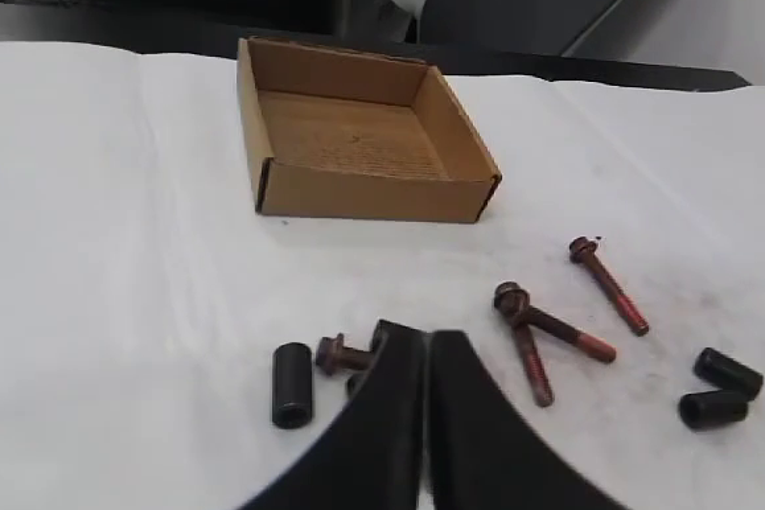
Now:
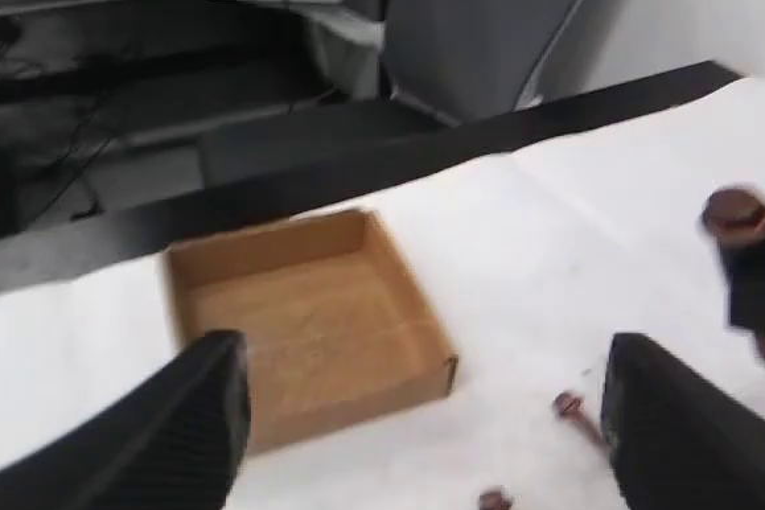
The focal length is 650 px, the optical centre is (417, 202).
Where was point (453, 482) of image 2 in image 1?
[474, 278]
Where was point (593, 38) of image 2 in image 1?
[625, 42]
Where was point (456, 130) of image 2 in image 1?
[503, 53]
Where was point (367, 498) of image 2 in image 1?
[397, 267]
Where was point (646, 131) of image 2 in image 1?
[671, 102]
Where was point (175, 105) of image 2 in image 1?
hidden
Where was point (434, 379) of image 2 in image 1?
[476, 191]
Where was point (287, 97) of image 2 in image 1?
hidden
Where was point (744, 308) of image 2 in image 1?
moved
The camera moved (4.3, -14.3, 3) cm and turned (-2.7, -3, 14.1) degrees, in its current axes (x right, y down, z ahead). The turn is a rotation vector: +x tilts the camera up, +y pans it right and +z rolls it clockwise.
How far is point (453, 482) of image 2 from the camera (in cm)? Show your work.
Match in image 1: (474, 278)
Lens distortion: small
Without the rotation = (474, 278) rotated by (2.7, 3, -14.1) degrees = (521, 227)
Shift in y = 227 - 482 = -255 px
Pixels from centre = 227 - 202 = 25 px
Depth = (focal length * move down - pixels from centre * move ahead) / shift = (650 * (-14.3) - 25 * 3) / (-255) = (-9295 - 75) / (-255) = -9370 / (-255) = 36.7 cm
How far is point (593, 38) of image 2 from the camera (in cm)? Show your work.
Match in image 1: (625, 42)
Lens distortion: small
Without the rotation = (625, 42) rotated by (2.7, 3, -14.1) degrees = (615, -45)
Shift in y = -45 - 38 = -83 px
Pixels from centre = -45 - 202 = -247 px
Depth = (focal length * move down - pixels from centre * move ahead) / shift = (650 * (-14.3) - (-247) * 3) / (-83) = (-9295 - (-741)) / (-83) = -8554 / (-83) = 103.1 cm
